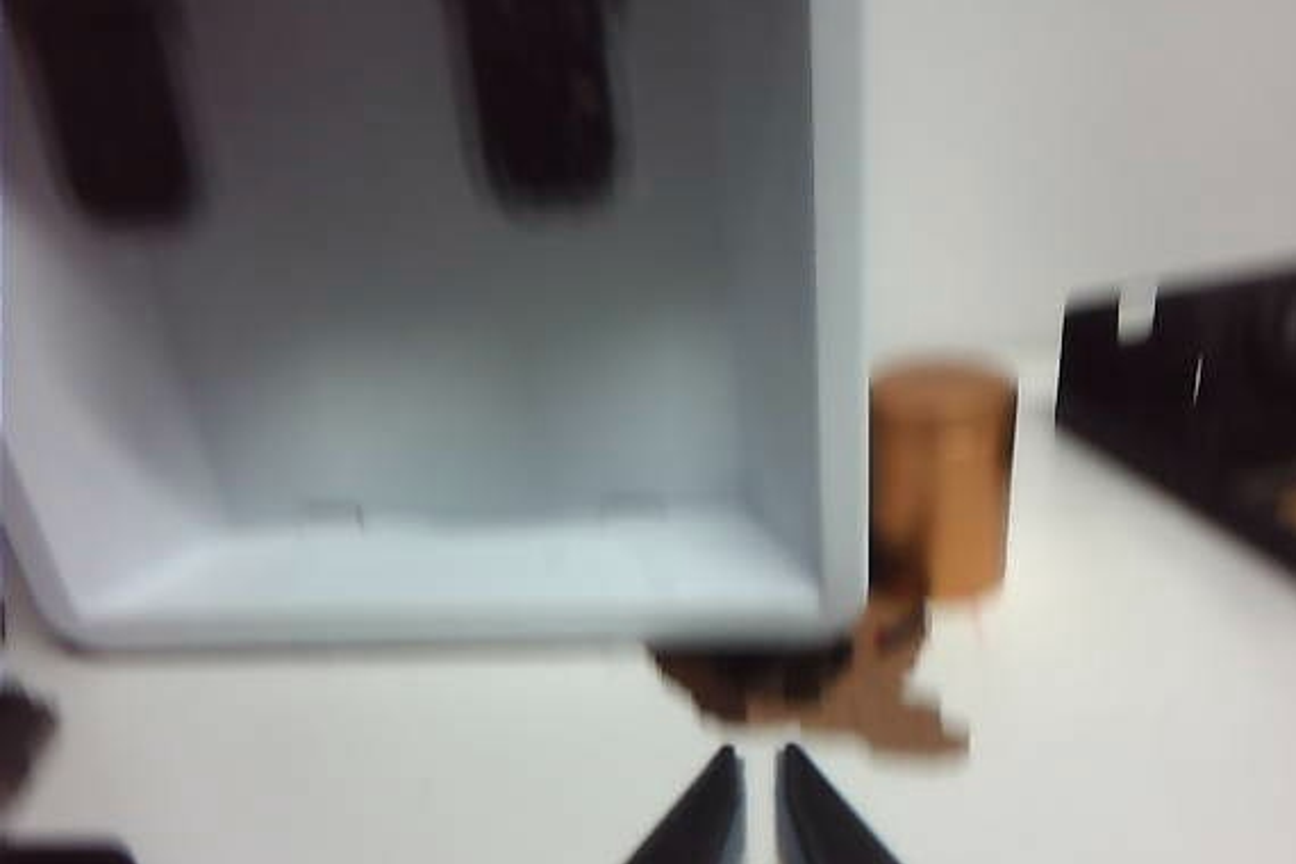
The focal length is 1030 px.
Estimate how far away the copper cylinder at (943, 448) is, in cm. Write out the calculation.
True size: about 7.1 cm
Endpoints: (943, 362), (943, 599)
Size in the image = 599 - 362 = 237 px
Depth = focal length * true size / size in the image = 1030 * 7.1 / 237 = 30.9 cm
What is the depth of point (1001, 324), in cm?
50.3
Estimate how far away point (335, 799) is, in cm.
25.5
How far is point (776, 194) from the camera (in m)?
0.244
